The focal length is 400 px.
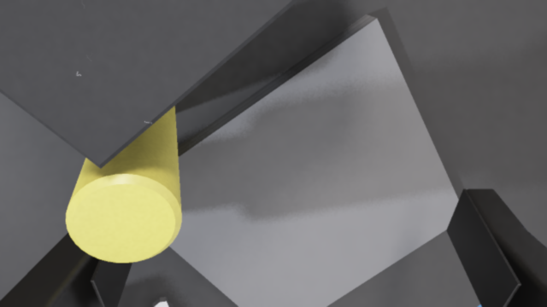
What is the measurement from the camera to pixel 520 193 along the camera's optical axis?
19.3 centimetres

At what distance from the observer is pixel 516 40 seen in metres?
0.152

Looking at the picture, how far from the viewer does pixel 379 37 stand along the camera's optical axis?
0.424 feet

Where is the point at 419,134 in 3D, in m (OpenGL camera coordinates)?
(0.056, 0.007, -0.152)

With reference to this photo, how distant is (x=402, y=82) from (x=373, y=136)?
0.022 meters

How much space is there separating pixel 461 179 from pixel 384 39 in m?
0.085

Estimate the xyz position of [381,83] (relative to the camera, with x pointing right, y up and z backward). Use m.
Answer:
(0.038, 0.024, -0.138)

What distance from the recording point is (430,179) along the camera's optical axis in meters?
0.164

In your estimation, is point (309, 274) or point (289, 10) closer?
point (289, 10)

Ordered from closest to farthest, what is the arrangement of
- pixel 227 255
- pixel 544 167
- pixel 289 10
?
1. pixel 289 10
2. pixel 227 255
3. pixel 544 167

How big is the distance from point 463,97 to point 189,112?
108 millimetres

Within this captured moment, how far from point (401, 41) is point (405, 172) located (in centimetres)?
5.1

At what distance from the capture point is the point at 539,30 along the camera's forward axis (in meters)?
0.152

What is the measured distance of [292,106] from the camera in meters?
0.133

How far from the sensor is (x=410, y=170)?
0.521ft

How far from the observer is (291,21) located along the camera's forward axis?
0.128 m

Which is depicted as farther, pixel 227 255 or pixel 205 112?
pixel 227 255

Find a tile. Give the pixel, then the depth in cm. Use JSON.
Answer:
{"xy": [313, 179], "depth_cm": 15.0}

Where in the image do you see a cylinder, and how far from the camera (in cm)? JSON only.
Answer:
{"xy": [130, 199], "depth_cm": 6.7}
